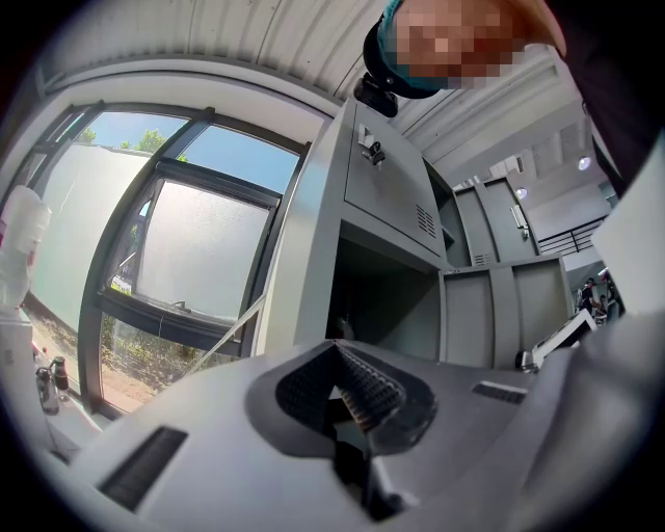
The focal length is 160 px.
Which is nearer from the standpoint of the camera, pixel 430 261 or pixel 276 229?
pixel 430 261

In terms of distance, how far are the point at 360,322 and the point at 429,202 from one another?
1.305 feet

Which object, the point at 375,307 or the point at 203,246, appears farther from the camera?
the point at 203,246

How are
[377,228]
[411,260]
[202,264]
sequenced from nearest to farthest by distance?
[377,228], [411,260], [202,264]

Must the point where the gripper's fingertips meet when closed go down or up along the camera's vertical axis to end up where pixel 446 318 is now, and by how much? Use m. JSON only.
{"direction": "down", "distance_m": 0.045}

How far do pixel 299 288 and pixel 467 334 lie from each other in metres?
0.300

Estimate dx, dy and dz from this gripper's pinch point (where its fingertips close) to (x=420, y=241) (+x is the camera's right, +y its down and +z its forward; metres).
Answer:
(0.151, -0.099, 0.154)

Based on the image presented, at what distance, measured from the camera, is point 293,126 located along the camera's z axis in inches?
39.69

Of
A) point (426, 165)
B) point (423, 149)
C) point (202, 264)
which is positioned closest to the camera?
point (426, 165)

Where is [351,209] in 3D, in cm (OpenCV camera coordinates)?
(2.4, -7.3, 19.3)

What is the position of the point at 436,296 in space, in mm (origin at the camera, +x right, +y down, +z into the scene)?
(209, 61, 280)

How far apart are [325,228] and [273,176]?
44.25 inches

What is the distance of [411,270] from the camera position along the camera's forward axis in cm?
36.6

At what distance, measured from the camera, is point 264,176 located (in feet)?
3.184

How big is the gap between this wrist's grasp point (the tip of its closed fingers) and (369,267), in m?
0.316

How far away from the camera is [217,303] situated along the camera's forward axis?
2.377ft

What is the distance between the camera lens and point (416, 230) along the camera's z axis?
0.875 ft

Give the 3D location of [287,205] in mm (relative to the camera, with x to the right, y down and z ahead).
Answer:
(-284, -379, 909)

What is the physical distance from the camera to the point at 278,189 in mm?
993

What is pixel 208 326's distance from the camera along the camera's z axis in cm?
56.0

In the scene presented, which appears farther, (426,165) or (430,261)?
(426,165)

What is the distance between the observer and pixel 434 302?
11.14 inches

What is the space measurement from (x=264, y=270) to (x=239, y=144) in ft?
3.478

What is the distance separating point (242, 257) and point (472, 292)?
981 mm

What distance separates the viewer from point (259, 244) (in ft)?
2.608

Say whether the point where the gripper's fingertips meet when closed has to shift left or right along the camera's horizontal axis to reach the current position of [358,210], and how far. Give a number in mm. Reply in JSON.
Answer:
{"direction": "right", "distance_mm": 26}

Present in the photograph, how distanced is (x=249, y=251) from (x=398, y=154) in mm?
853
